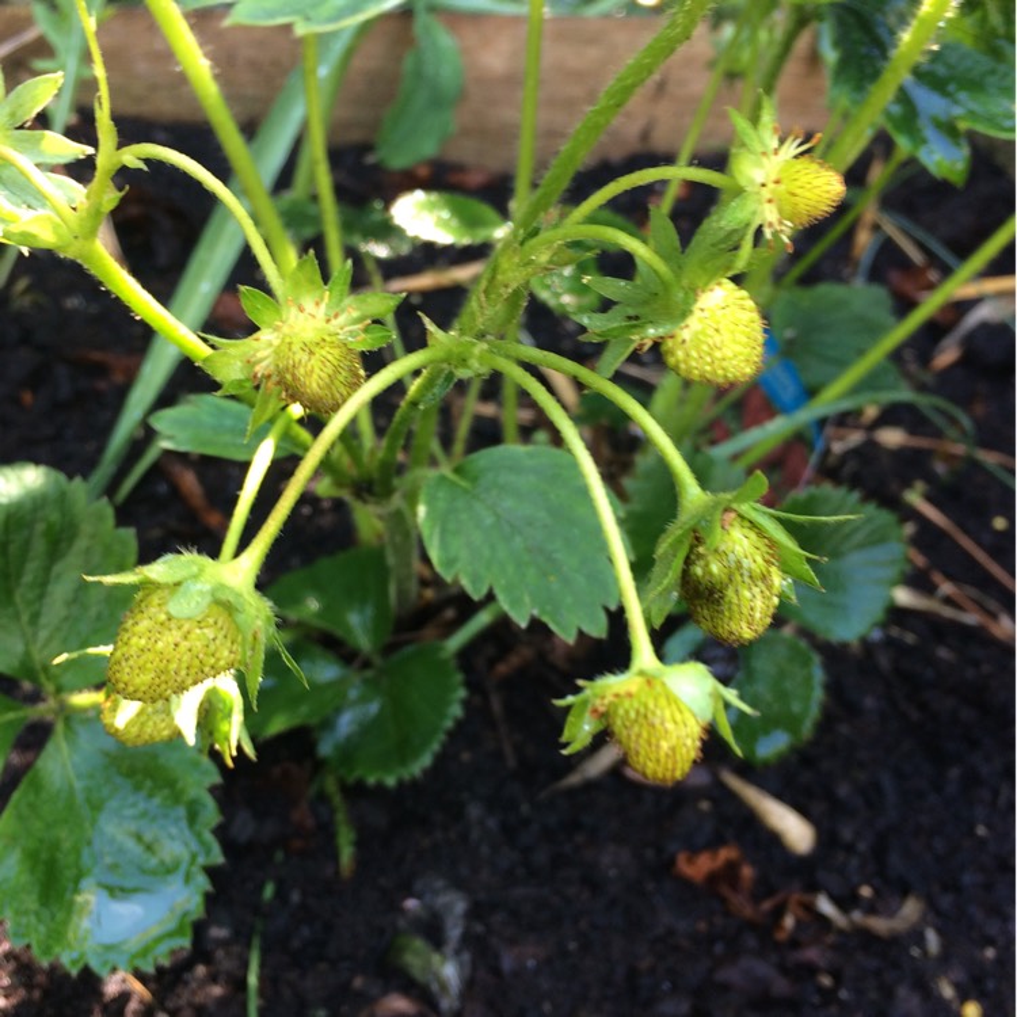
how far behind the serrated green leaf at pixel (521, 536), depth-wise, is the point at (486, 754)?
~6.2 centimetres.
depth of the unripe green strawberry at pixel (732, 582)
~23.7 centimetres.
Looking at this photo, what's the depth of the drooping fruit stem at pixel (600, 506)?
~23.7 centimetres.
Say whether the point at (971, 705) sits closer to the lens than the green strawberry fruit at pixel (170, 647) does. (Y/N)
N.
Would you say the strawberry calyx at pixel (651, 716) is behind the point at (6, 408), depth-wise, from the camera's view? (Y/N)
N.
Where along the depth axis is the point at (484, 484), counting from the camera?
~29.6 centimetres.
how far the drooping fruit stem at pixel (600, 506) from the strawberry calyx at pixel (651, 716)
~3.0 centimetres.
